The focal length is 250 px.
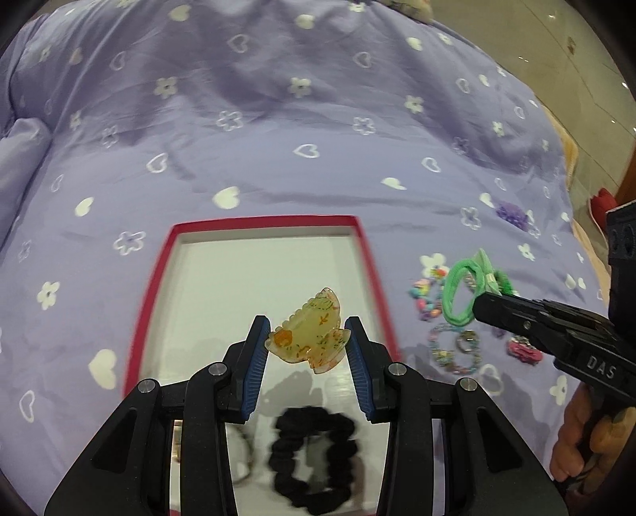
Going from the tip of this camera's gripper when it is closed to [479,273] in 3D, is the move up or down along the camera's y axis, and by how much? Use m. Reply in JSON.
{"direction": "up", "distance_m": 0.027}

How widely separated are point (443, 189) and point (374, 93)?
0.770ft

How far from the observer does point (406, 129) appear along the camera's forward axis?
1.375 feet

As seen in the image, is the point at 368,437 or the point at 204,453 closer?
the point at 204,453

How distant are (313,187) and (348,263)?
127 millimetres

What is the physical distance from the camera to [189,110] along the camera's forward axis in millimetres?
321

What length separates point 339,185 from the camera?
328mm

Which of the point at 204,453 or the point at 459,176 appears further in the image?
the point at 459,176

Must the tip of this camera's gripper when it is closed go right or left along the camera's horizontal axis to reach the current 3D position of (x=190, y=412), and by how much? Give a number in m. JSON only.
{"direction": "left", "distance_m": 0.033}

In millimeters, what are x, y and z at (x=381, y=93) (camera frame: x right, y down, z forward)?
(148, -336, 391)

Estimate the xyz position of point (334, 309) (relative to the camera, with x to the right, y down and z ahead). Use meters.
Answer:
(0.013, 0.023, 0.116)

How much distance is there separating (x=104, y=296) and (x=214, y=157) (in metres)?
0.248

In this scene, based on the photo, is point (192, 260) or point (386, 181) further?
point (386, 181)

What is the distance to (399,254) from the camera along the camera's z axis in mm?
273

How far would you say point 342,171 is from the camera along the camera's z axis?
0.343 m

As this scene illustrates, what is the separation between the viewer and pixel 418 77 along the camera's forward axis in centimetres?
36.7

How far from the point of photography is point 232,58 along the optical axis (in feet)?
0.965

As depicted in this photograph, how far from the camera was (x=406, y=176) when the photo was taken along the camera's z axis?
14.32 inches

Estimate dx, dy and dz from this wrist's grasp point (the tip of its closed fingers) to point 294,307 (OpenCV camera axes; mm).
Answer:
(-11, 8, 91)

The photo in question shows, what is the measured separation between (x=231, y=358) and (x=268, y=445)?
0.113 metres

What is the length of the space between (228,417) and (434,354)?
0.198 meters

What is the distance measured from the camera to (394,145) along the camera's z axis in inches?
15.93

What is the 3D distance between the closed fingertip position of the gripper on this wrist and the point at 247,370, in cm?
5.5

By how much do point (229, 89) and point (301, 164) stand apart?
19.5cm

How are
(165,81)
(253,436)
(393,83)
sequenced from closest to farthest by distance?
(253,436)
(165,81)
(393,83)

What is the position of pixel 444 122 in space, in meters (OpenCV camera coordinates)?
(0.300, -0.304, 0.411)

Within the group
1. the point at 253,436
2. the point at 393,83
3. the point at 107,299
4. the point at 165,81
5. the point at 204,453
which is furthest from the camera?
the point at 393,83
